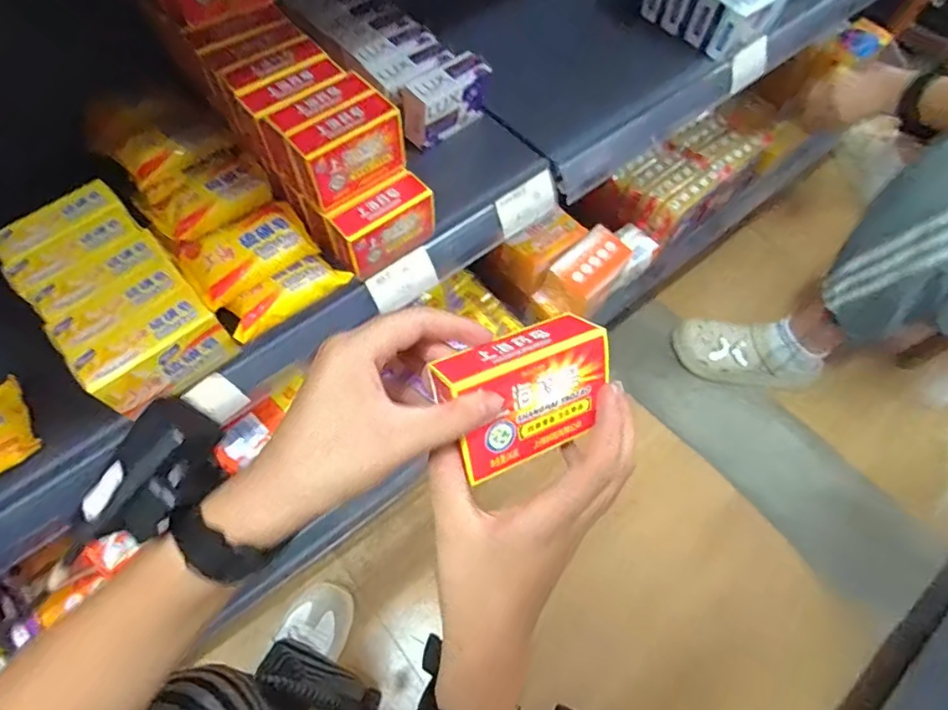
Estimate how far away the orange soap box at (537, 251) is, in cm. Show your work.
Endpoints: (568, 213), (508, 277)
Actual size ≈ 12.7 cm
Apparent size = √((568 − 508)² + (277 − 213)²) = 88 px
Focal length ≈ 540 px
Depth = focal length × actual size / apparent size = 540 × 12.7 / 88 = 77.9 cm
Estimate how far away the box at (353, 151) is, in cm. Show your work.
Endpoints: (295, 181), (401, 123)
Actual size ≈ 10.4 cm
Apparent size = √((401 − 295)² + (181 − 123)²) = 121 px
Depth = focal length × actual size / apparent size = 540 × 10.4 / 121 = 46.4 cm
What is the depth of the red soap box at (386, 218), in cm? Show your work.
Endpoints: (332, 254), (433, 194)
Actual size ≈ 10.8 cm
Apparent size = √((433 − 332)² + (254 − 194)²) = 117 px
Depth = focal length × actual size / apparent size = 540 × 10.8 / 117 = 49.8 cm
